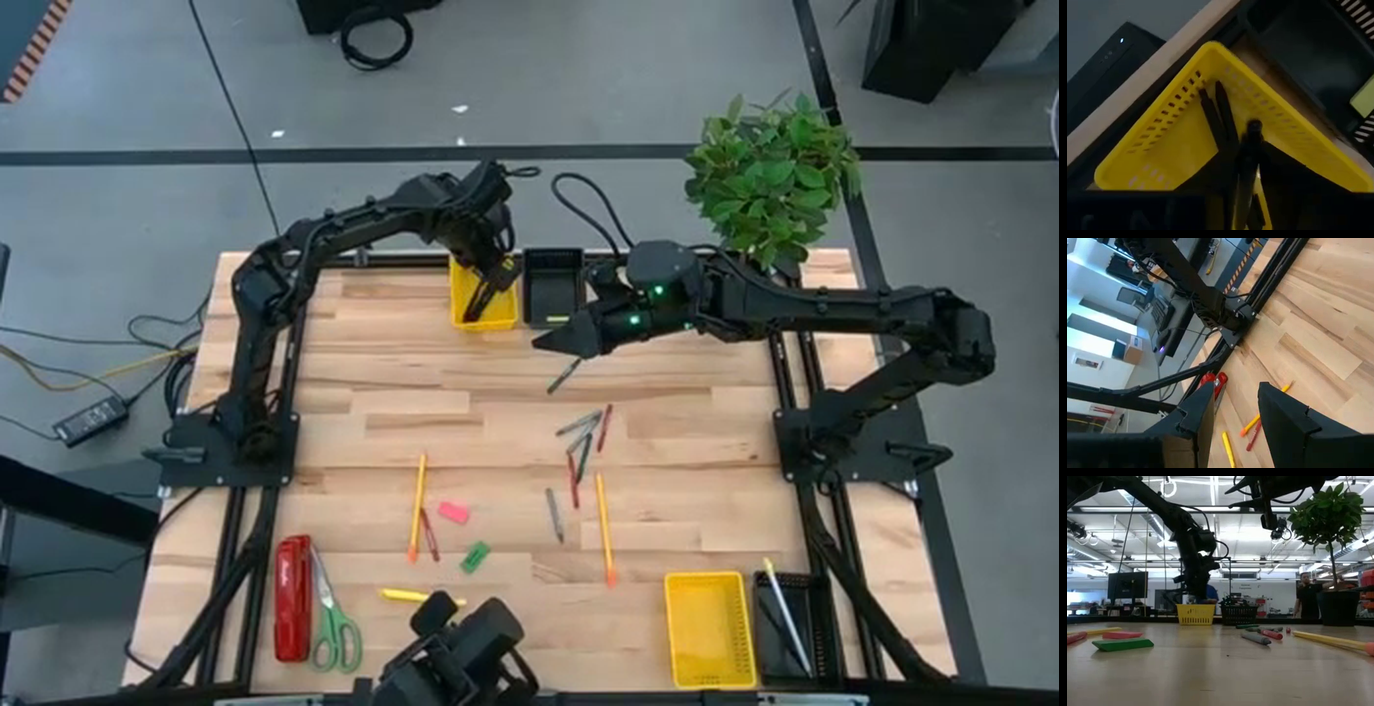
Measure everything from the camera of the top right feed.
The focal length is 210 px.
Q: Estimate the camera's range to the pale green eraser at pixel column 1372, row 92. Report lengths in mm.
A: 182 mm or so.
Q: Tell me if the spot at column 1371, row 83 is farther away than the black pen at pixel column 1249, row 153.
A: yep
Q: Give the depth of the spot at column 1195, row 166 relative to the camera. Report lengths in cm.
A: It's roughly 17.7 cm from the lens.
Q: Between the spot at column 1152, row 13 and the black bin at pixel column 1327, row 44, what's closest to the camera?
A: The nearer one is the black bin at pixel column 1327, row 44.
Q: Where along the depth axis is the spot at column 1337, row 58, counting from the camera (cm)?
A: That's 18.5 cm.
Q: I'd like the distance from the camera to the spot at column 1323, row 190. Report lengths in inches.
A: Approximately 2.2 in.
